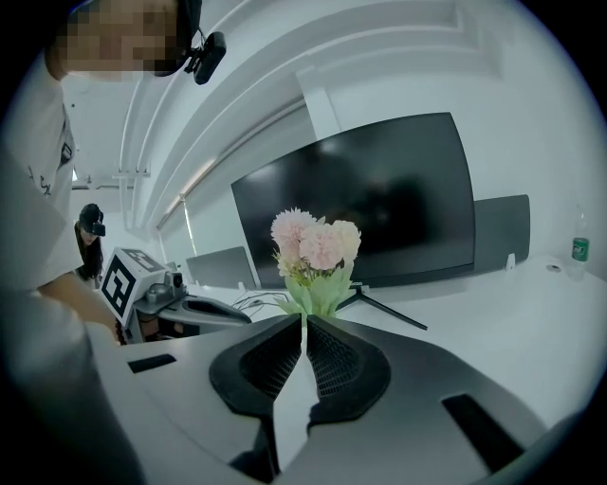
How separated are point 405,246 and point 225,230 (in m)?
1.205

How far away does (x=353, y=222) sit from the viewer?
1.007 ft

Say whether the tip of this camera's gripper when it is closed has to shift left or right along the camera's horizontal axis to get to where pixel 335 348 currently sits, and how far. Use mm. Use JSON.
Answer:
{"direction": "right", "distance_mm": 25}

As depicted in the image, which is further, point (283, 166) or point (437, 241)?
point (283, 166)

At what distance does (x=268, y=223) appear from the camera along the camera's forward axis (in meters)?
0.388

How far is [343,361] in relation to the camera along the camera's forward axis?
0.209ft

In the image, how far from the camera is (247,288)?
72.8 cm

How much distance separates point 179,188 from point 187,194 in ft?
0.389

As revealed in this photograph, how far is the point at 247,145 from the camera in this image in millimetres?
849

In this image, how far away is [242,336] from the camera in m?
0.068

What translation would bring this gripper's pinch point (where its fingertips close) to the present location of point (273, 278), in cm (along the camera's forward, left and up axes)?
(33.0, 9.0, -6.0)

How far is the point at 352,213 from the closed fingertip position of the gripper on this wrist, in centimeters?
25.3

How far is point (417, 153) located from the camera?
0.217 meters

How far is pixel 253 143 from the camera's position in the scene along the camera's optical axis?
82.3 centimetres

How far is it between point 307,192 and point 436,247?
31.8cm

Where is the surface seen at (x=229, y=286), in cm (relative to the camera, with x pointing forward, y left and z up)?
(79.8, 46.3, -27.3)

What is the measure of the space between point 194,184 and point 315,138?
4.246 feet

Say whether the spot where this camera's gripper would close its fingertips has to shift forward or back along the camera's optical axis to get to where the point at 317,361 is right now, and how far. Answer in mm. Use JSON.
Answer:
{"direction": "back", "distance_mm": 20}

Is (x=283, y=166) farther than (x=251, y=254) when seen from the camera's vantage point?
No

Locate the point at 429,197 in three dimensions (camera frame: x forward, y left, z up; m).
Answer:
(0.231, -0.254, 0.091)

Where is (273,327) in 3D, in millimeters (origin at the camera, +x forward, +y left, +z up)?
(84, 20, -55)

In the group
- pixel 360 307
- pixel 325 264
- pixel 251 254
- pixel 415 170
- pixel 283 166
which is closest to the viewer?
pixel 325 264

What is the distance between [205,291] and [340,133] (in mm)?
1118

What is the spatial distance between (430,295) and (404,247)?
215 mm

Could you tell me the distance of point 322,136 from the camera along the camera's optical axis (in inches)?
18.56

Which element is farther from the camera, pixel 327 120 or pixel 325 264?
pixel 327 120

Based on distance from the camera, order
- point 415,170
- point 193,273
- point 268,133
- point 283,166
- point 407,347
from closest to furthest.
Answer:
point 407,347 → point 415,170 → point 283,166 → point 268,133 → point 193,273
